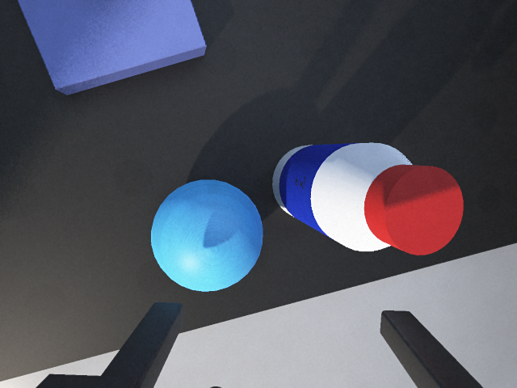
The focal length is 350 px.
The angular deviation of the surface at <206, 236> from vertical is 79 degrees.
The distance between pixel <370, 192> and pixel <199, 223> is 2.9 in.
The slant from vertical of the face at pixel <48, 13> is 90 degrees.
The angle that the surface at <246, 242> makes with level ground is 35 degrees.
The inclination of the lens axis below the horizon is 75 degrees.
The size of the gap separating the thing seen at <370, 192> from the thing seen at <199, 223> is 0.7 in.
